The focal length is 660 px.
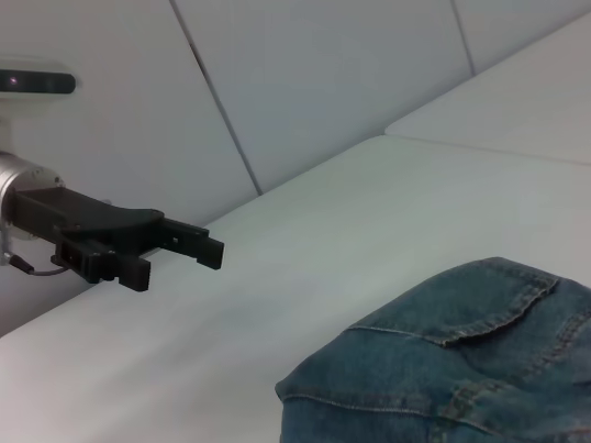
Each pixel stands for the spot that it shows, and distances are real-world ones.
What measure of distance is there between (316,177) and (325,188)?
62 millimetres

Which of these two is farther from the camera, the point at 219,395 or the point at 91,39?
the point at 91,39

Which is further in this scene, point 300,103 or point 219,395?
point 300,103

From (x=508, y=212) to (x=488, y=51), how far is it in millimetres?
476

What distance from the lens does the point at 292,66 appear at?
3.038ft

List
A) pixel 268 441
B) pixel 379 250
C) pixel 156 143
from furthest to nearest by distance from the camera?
pixel 156 143, pixel 379 250, pixel 268 441

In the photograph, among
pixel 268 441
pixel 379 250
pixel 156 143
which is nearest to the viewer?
pixel 268 441

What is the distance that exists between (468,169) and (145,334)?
395 mm

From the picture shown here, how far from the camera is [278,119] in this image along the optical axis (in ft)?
3.106

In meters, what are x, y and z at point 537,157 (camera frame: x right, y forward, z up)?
(0.252, 0.693, 0.066)

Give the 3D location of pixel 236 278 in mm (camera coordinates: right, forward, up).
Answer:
(-65, 740, -64)

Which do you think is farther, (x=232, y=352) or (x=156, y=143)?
(x=156, y=143)

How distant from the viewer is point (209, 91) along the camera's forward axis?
2.958 feet

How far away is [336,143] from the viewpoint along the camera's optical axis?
0.988 m

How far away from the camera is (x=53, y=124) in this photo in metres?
0.850

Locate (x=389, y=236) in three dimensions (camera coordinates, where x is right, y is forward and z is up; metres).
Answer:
(0.095, 0.674, -0.016)

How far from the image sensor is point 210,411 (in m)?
0.537

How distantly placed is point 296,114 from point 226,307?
366 mm

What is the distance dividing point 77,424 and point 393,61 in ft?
2.130

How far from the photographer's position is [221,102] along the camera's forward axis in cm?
91.2

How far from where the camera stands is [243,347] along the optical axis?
60.3 centimetres

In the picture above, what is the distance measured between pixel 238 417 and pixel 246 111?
51.6cm

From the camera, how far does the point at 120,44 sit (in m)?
0.846
